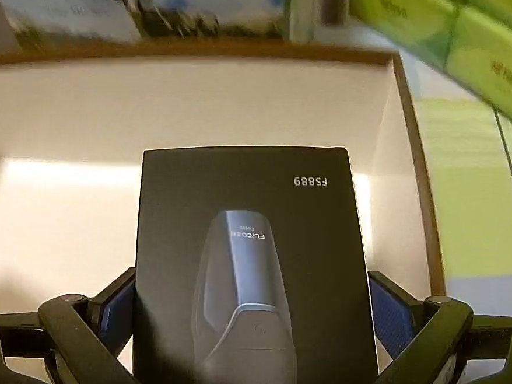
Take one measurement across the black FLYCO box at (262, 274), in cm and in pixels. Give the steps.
Physical size ~ 6.9 cm
Edge pixels: (136, 274), (366, 275)
Apparent size = sqrt((366 - 136)**2 + (275 - 274)**2) = 230 px
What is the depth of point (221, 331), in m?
0.114
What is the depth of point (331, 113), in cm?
27.7
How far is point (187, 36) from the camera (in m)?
0.326
